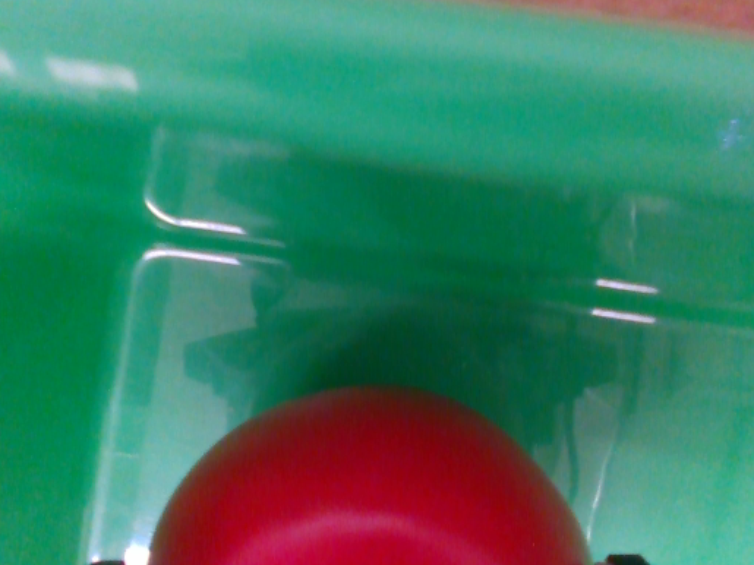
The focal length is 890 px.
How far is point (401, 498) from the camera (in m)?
0.127
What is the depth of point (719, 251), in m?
0.190
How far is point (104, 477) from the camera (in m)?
0.199
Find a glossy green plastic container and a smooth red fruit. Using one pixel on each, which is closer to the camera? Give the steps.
Glossy green plastic container: at (202, 198), depth ≈ 19.2 cm
Smooth red fruit: at (349, 498), depth ≈ 12.7 cm
Comparison: 12.7 < 19.2
Closer: smooth red fruit
